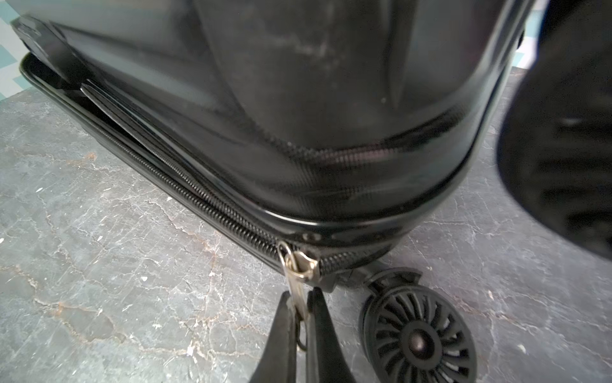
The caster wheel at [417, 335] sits 0.132 meters from the camera.
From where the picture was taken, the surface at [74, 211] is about 0.232 meters away.
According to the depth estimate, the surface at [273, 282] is 0.173 meters from the camera.
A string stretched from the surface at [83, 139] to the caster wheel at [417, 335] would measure 0.445 meters.
